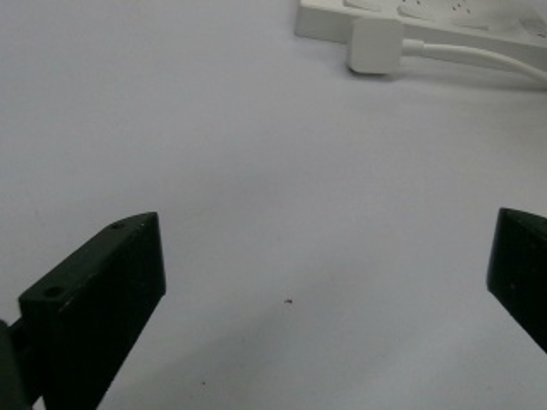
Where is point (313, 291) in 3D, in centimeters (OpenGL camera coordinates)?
(1.7, -3.7, -15.9)

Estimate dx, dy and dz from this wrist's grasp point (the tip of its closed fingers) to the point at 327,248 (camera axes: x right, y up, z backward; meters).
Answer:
(0.011, -0.013, -0.060)

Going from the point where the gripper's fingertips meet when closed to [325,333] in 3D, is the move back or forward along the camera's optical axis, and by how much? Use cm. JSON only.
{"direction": "forward", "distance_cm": 3.5}

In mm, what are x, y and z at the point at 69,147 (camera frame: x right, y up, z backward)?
(-107, 30, -198)

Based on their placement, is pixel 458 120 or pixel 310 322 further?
pixel 458 120

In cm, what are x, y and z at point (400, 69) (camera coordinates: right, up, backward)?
(9.9, 10.5, -28.3)

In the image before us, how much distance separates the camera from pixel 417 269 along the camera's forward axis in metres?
0.17

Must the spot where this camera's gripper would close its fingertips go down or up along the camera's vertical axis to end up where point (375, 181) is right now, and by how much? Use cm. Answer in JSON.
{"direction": "up", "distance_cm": 2.0}

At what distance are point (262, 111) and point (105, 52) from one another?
4.72 inches

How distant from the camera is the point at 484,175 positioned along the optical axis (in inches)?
8.50

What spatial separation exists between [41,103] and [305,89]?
0.527 feet

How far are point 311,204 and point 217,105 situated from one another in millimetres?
93

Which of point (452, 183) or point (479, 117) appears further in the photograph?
point (479, 117)

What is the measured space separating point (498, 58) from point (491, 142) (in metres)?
0.09

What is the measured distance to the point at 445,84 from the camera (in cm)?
27.5

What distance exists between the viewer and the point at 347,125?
233mm

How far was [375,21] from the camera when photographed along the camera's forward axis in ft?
0.83

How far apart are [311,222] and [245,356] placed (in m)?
0.07

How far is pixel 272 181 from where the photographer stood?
0.644 ft

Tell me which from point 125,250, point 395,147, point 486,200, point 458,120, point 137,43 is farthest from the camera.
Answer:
point 137,43

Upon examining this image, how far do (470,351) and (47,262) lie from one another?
0.586 feet

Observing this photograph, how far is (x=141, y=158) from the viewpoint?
0.652ft

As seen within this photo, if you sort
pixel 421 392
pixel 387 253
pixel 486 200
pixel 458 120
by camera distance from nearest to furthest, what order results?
1. pixel 421 392
2. pixel 387 253
3. pixel 486 200
4. pixel 458 120

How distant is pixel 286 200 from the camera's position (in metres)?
0.19

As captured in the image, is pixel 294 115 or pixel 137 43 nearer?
pixel 294 115

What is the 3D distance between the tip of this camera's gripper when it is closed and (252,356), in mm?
61

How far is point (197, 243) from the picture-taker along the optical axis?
0.554 ft
